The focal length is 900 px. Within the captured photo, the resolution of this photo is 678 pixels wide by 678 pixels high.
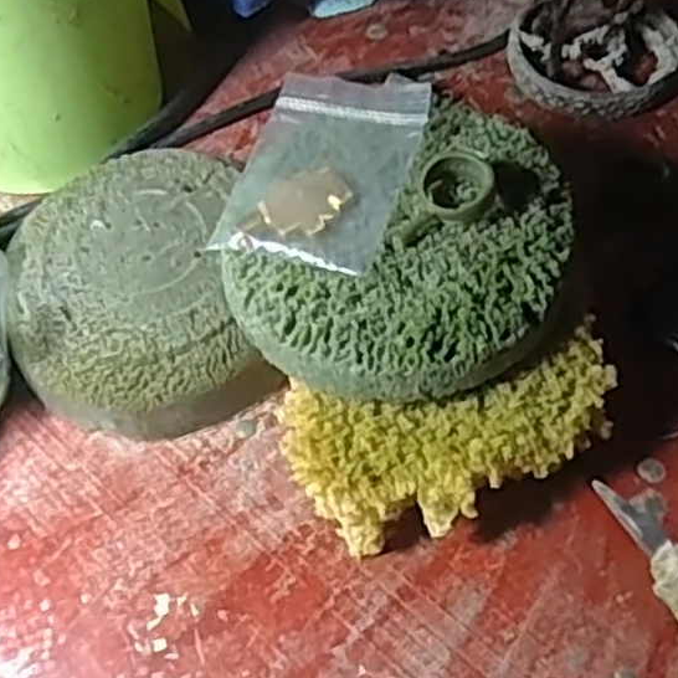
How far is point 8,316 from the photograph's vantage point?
297 millimetres

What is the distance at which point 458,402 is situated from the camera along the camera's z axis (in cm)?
26.5

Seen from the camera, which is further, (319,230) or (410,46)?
(410,46)

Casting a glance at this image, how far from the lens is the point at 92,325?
0.287m

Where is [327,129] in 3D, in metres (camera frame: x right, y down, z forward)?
(-0.004, -0.067, 0.289)

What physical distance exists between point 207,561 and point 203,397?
0.052 metres

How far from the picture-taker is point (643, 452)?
29.1cm

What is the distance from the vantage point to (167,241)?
11.91 inches

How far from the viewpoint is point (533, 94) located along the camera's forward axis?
1.212 ft

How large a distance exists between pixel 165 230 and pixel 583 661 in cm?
18.7

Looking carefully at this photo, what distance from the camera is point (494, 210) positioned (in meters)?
0.265

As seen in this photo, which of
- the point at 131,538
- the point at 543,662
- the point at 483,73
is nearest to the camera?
the point at 543,662

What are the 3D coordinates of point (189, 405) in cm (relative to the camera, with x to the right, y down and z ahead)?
(-4.8, 2.1, 29.0)

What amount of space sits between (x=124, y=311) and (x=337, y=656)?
4.92 inches

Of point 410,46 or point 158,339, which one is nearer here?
point 158,339

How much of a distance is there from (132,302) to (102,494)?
64mm

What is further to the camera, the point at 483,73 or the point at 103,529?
the point at 483,73

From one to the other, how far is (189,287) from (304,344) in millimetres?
57

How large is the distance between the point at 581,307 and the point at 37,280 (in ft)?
0.573

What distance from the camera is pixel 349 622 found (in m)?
0.267

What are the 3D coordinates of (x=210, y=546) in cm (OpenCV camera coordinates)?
(-4.0, 6.5, 28.2)

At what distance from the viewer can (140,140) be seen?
0.366 m

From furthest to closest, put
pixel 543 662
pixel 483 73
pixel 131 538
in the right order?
pixel 483 73, pixel 131 538, pixel 543 662
